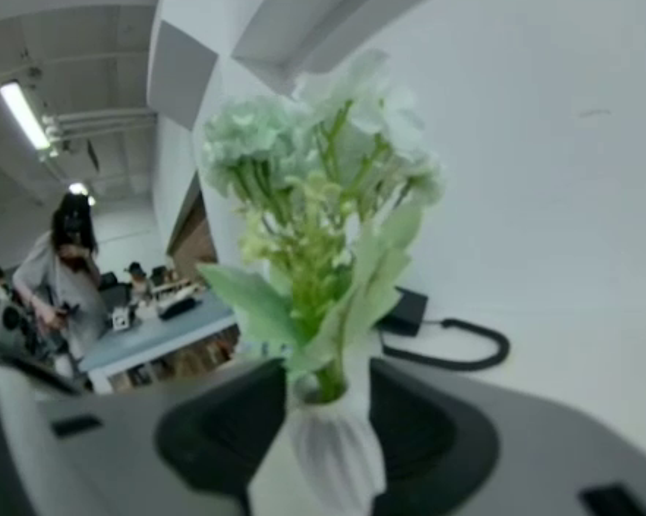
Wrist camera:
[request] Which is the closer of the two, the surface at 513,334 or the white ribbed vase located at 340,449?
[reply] The white ribbed vase located at 340,449
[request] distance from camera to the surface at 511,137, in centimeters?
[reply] 23.7 centimeters
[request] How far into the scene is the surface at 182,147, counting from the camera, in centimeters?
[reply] 113.3 centimeters
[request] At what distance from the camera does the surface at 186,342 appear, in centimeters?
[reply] 77.0 centimeters
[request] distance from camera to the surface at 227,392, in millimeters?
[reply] 65 millimeters
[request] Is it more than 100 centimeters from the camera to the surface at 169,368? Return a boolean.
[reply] True
